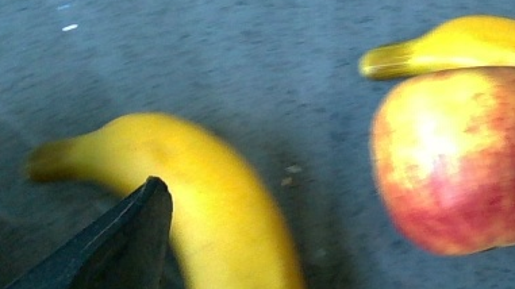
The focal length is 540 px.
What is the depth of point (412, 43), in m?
0.261
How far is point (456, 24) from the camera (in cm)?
25.2
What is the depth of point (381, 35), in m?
0.285
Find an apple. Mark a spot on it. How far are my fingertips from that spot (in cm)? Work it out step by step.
Where the fingertips would meet: pixel (383, 198), depth: about 10.2 cm
Apple: pixel (473, 150), depth: about 17.0 cm
Ahead = object depth - fingertip depth = 17.0 - 10.2 = 6.8 cm
Right of the fingertips: about 3.4 cm
Down from the fingertips: about -0.1 cm
Straight-line distance = sqrt(ahead^2 + right^2 + down^2) = sqrt(6.8^2 + 3.4^2 + (-0.1)^2) = 7.6 cm
